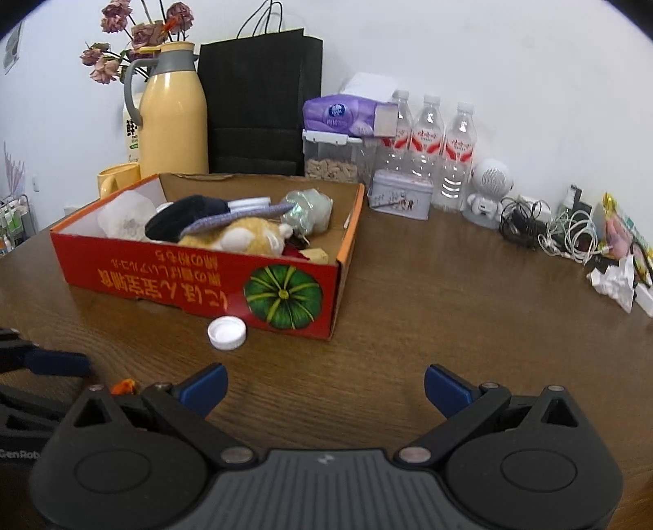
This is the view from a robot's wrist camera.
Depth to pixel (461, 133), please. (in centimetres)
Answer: Roughly 46.8 centimetres.
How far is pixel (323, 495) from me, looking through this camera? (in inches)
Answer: I'd estimate 1.8 inches.
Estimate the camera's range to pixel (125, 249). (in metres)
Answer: 0.214 metres from the camera.
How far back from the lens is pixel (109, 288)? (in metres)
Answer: 0.250 metres, roughly.
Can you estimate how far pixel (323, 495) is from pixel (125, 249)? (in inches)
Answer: Close to 9.9 inches.
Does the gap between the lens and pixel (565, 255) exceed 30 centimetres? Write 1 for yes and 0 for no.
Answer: 1
